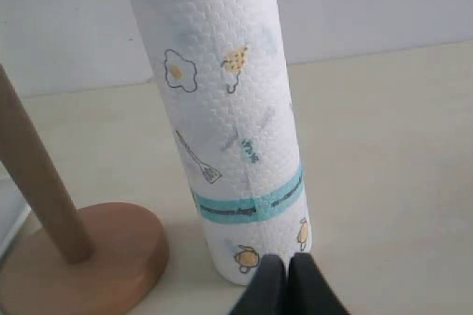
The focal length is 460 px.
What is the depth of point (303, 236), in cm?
34.8
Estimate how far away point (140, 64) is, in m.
0.69
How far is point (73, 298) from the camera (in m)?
0.33
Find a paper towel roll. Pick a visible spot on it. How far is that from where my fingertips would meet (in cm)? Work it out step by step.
Where the fingertips would meet: at (287, 286), depth ≈ 12.0 cm
Paper towel roll: at (207, 15), depth ≈ 23.6 cm
Forward = object depth - fingertip depth = 23.6 - 12.0 = 11.6 cm
Right of the fingertips ≈ -4.1 cm
Down from the fingertips ≈ -10.8 cm
Distance = √(forward² + right² + down²) = √(11.6² + (-4.1)² + (-10.8)²) = 16.4 cm
